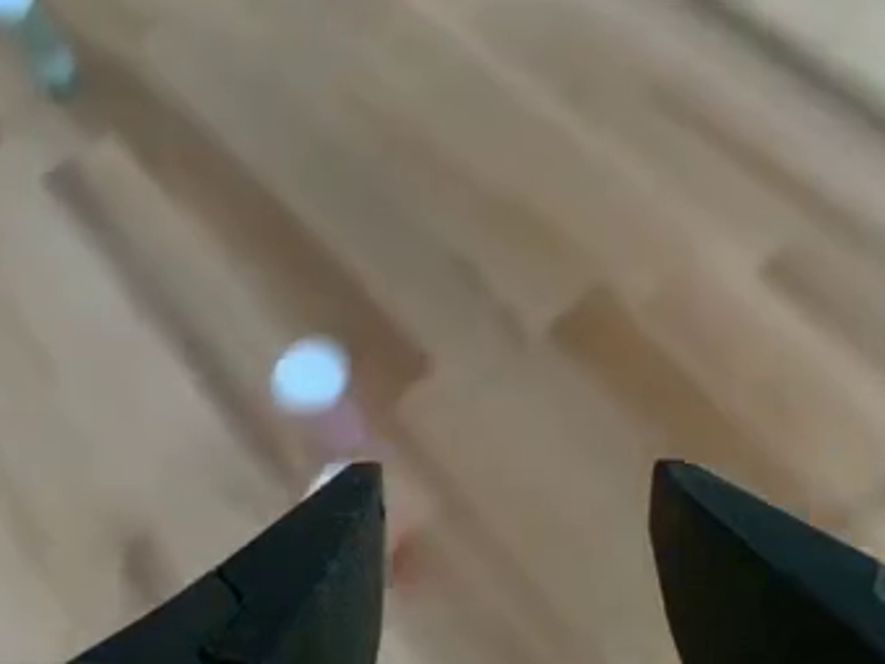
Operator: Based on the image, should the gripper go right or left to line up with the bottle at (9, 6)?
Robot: Left
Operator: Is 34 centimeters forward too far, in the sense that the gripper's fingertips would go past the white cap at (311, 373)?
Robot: Yes
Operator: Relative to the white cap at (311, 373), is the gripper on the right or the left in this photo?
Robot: Right
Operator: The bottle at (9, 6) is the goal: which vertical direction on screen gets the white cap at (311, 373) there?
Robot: Up
